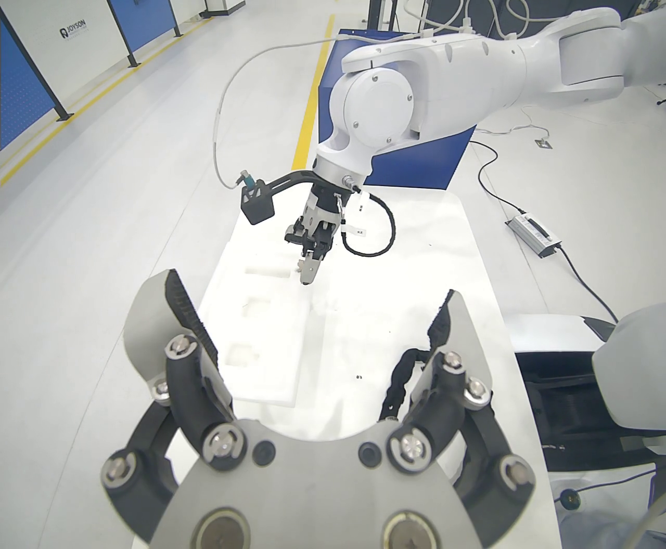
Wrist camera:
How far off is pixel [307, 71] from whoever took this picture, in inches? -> 109
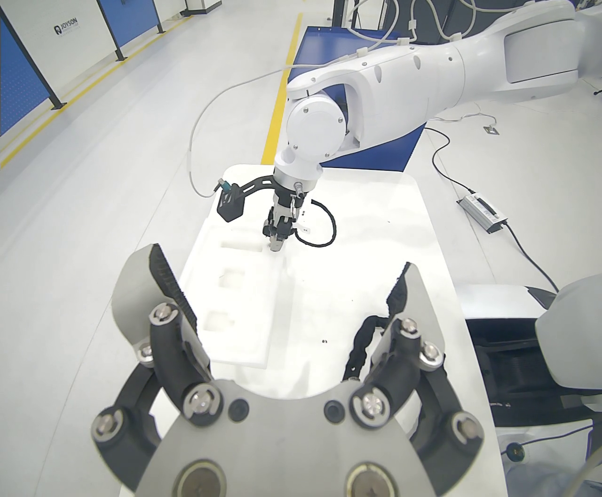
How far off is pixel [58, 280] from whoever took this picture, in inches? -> 46
